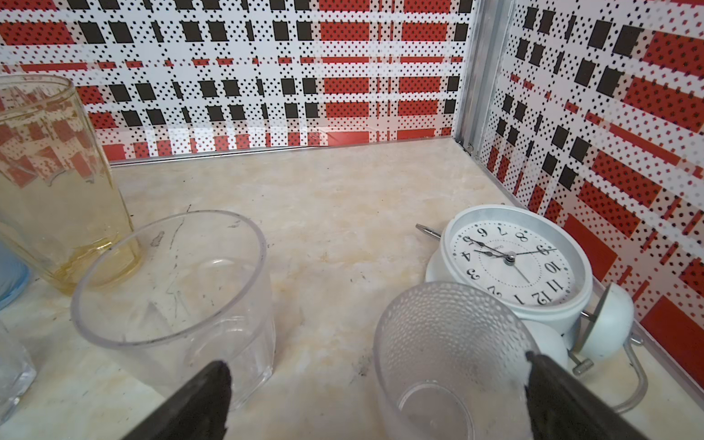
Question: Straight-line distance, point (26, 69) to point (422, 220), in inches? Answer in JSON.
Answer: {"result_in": 20.1}

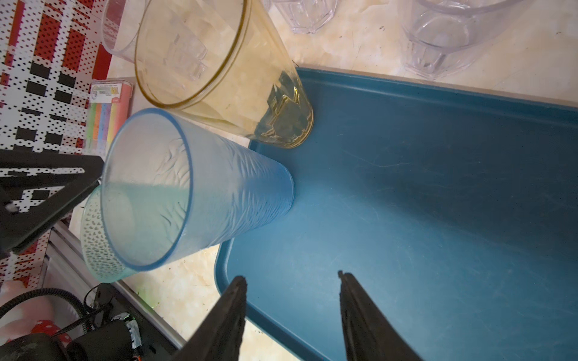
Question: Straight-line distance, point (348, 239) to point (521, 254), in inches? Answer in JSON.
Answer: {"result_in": 5.1}

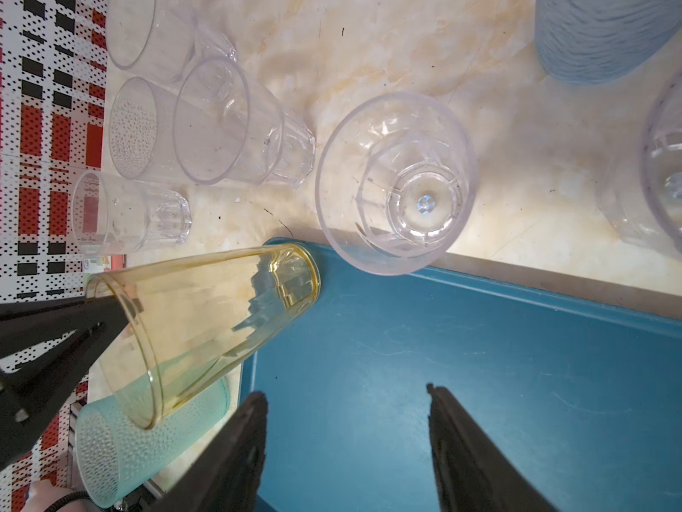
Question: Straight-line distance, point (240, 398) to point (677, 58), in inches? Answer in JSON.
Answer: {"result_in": 16.0}

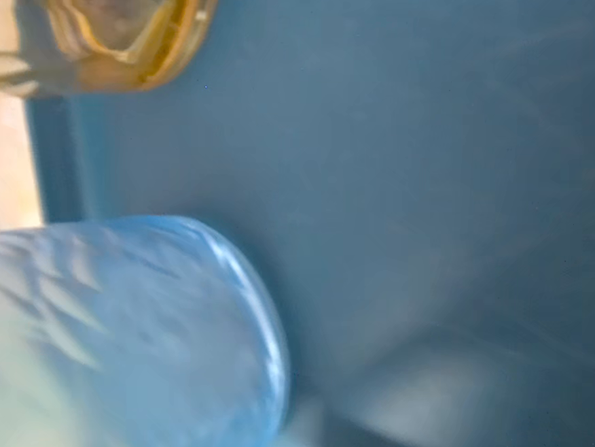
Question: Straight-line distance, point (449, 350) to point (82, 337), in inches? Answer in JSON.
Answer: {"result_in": 2.6}

